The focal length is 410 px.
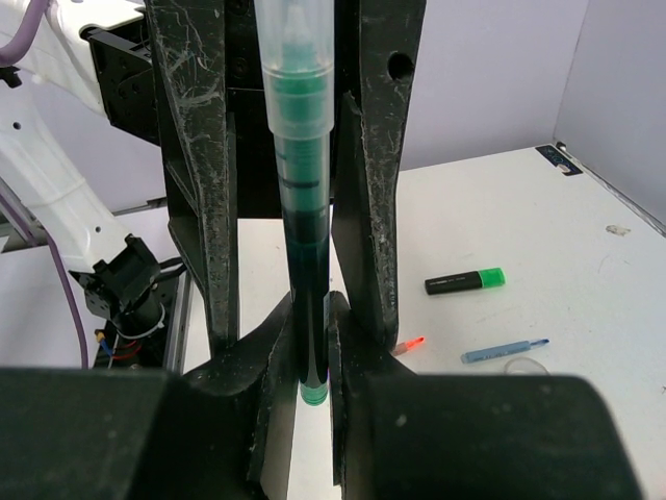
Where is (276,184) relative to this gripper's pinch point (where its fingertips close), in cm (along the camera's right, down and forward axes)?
(-1.6, -4.5, 1.2)

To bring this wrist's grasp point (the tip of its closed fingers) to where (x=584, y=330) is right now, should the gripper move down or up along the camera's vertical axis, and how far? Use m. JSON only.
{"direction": "down", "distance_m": 0.074}

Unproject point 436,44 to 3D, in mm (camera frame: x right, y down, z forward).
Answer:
(175, -359, 686)

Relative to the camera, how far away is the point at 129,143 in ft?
2.333

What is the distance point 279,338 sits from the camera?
9.9 cm

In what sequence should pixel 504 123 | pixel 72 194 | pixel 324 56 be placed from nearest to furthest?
pixel 324 56 → pixel 72 194 → pixel 504 123

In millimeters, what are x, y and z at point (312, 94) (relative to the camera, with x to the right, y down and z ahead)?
(-3, -25, 63)

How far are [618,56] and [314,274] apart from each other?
79.3cm

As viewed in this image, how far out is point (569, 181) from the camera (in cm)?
71.0

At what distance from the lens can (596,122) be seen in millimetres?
719

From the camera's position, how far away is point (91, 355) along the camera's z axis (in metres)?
0.547

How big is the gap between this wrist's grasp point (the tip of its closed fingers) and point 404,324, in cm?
39.8

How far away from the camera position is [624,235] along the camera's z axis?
599 millimetres

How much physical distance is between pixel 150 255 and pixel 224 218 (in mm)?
453

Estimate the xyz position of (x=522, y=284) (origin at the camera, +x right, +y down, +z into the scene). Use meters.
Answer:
(0.258, 0.039, 0.553)

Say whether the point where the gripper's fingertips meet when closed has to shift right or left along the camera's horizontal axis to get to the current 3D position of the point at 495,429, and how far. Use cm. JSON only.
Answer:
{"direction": "right", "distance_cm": 1.9}

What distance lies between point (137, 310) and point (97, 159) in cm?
36.2

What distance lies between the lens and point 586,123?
744mm

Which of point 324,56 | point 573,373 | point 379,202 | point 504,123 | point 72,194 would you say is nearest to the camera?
point 324,56

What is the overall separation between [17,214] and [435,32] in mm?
799

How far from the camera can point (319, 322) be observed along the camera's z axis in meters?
0.109

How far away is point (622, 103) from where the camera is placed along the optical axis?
659 mm

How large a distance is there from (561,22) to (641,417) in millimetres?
637

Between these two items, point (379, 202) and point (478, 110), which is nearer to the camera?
point (379, 202)

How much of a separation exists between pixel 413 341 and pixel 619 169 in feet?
1.662

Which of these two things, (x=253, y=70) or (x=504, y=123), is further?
(x=504, y=123)

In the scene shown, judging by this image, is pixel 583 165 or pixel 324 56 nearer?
pixel 324 56
